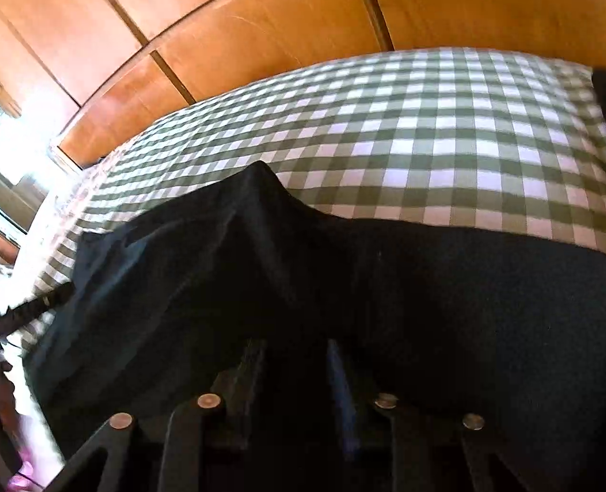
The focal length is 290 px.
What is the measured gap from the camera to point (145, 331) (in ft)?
0.48

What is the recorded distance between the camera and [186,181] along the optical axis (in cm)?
27.9

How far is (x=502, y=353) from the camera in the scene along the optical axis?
95mm

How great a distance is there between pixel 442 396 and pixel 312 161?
0.17 metres

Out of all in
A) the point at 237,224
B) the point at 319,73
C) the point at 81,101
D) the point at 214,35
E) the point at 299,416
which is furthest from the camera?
the point at 81,101

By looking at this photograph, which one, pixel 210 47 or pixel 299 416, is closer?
pixel 299 416

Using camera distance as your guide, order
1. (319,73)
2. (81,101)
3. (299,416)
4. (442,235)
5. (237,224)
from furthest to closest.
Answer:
(81,101)
(319,73)
(237,224)
(442,235)
(299,416)

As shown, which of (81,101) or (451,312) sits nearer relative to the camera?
(451,312)

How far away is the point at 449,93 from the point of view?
19.2 centimetres

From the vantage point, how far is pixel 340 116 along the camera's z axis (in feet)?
0.75

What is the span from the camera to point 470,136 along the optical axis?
0.16 m

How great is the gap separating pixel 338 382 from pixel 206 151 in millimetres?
287

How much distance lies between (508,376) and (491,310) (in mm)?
30

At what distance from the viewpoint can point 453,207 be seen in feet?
0.45

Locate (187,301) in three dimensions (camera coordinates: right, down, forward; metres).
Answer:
(-0.060, 0.029, 0.143)

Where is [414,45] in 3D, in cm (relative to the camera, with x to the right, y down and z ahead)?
(14.5, -26.4, 29.6)

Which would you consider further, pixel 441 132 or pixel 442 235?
pixel 441 132

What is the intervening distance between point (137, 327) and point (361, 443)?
0.488 ft

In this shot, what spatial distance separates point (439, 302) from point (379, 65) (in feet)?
0.87

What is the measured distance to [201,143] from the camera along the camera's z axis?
0.32 metres

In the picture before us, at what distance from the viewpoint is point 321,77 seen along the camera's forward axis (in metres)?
0.29

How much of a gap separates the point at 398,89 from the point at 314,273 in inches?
7.40

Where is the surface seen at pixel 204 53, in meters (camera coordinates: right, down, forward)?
(-0.163, -0.330, 0.399)
